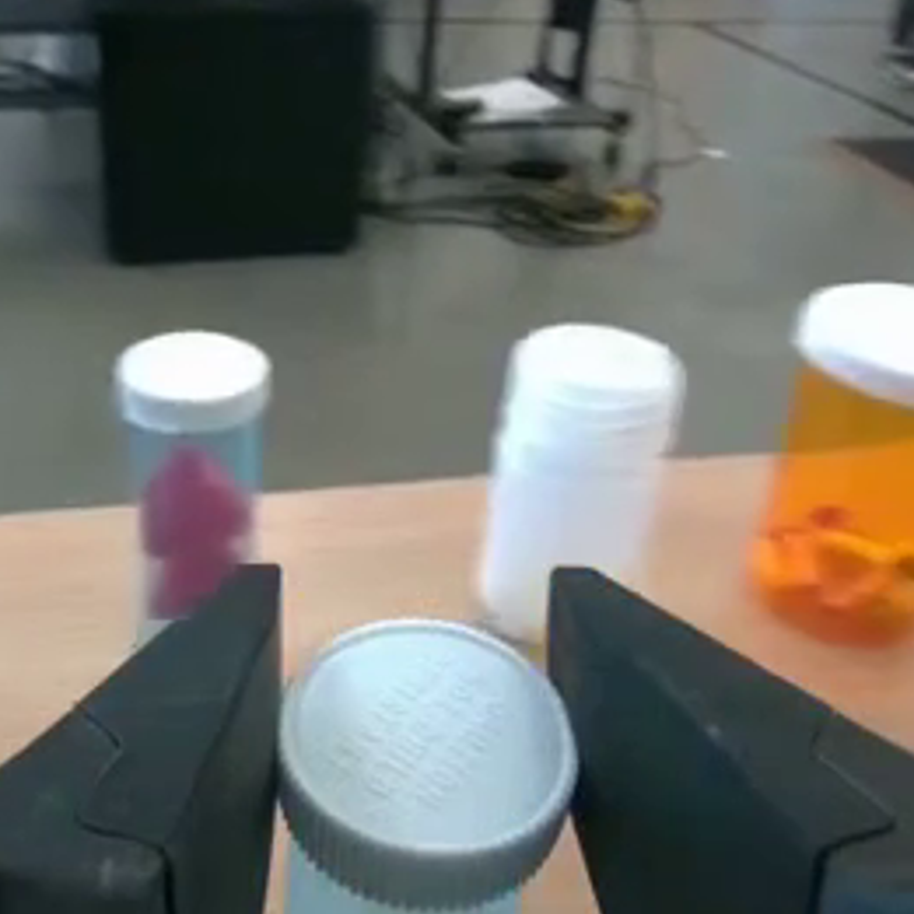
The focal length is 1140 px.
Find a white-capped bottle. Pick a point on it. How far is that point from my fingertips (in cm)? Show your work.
Where the fingertips would meet: at (420, 616), depth: about 11.0 cm
White-capped bottle: at (407, 779), depth: about 8.8 cm
Ahead = object depth - fingertip depth = 8.8 - 11.0 = -2.2 cm
Right of the fingertips: about -0.3 cm
Down from the fingertips: about 0.9 cm
Distance = sqrt(ahead^2 + right^2 + down^2) = sqrt((-2.2)^2 + (-0.3)^2 + 0.9^2) = 2.4 cm
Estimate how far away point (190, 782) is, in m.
0.065
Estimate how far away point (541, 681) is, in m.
0.097
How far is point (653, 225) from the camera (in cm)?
290.7
